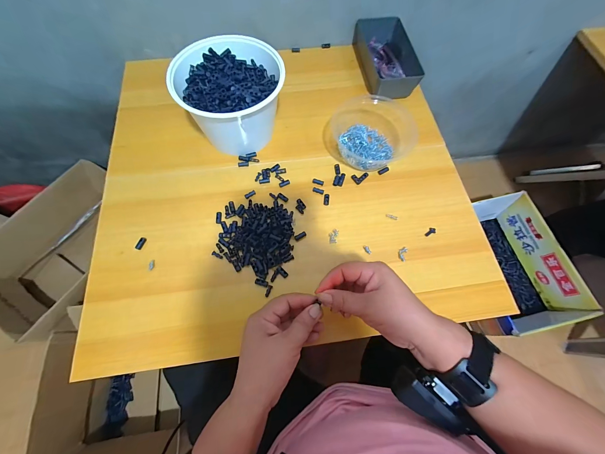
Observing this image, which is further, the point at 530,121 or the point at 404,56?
the point at 530,121

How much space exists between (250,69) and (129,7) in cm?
26.0

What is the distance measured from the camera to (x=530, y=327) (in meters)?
0.810

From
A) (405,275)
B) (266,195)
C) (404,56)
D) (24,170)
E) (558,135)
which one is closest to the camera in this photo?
(405,275)

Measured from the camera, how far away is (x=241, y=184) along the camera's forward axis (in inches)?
17.18

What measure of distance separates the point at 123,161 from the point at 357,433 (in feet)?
1.680

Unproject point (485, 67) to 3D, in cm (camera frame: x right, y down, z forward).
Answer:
(47.4, -41.2, 68.0)

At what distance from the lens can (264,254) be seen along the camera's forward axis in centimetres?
38.2

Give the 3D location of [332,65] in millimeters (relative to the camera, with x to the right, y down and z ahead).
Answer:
(66, -356, 577)

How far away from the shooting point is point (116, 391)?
2.356 ft

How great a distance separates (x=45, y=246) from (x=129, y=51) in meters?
0.661

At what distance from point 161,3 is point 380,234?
570 mm

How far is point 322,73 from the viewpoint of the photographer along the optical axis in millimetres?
577

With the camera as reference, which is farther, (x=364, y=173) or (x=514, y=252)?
(x=514, y=252)

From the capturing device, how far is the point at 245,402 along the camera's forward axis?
244 mm

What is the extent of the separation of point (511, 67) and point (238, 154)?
2.400 ft

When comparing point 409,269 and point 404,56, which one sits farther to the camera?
point 404,56

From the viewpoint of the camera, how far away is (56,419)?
21.66 inches

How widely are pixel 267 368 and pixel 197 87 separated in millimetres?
407

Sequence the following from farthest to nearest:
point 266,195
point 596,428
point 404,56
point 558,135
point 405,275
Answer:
1. point 558,135
2. point 404,56
3. point 266,195
4. point 405,275
5. point 596,428

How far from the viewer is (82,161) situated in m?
0.768

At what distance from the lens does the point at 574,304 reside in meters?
0.748

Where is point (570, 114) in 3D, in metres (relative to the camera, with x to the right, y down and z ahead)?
(1.071, -0.452, 1.052)
